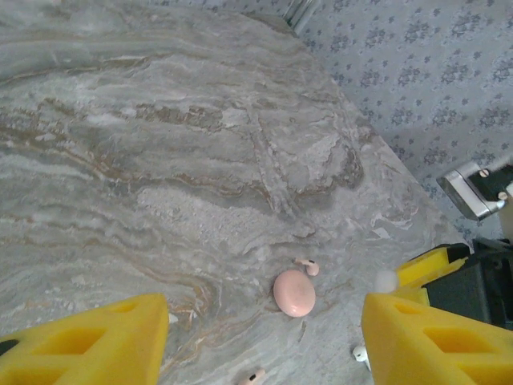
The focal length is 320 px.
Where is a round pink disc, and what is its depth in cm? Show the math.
Pixel: (294, 292)
Opposite edges: (283, 272), (304, 314)
Size in the image = sqrt((304 - 283)**2 + (314 - 272)**2) = 47 px
Real size ~ 4.8 cm
Distance = focal length * real size / size in the image = 320 * 4.8 / 47 = 32.7 cm
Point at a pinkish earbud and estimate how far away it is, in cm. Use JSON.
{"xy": [313, 268], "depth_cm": 37.3}
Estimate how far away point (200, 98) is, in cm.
43.9
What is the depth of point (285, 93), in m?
0.56
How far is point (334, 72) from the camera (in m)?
0.78
